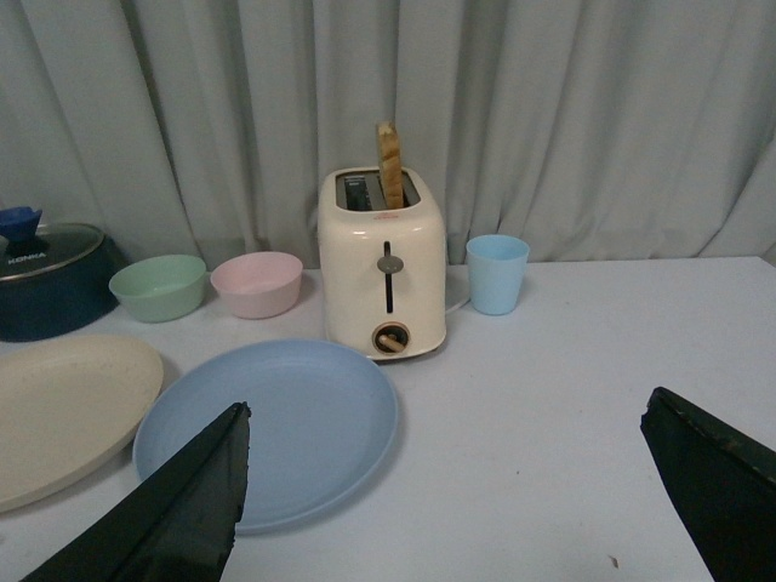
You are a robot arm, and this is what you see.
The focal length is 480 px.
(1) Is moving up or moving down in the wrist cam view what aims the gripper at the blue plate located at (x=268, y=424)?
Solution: down
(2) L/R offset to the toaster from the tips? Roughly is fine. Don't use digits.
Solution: left: fifteen millimetres
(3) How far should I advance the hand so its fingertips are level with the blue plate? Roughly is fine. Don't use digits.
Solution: two hundred fifty-seven millimetres
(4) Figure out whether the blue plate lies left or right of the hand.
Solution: left
